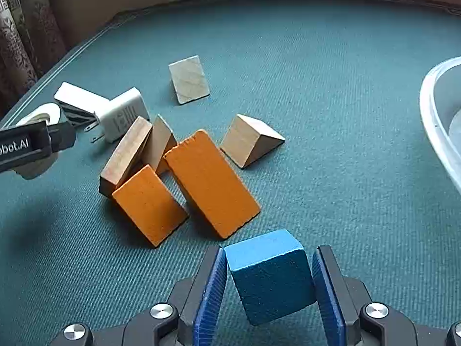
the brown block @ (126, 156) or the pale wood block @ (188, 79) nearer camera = the brown block
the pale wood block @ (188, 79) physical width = 32 millimeters
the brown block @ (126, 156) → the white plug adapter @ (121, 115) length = 62 millimeters
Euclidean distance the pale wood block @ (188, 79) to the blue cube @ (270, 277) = 217 millimeters
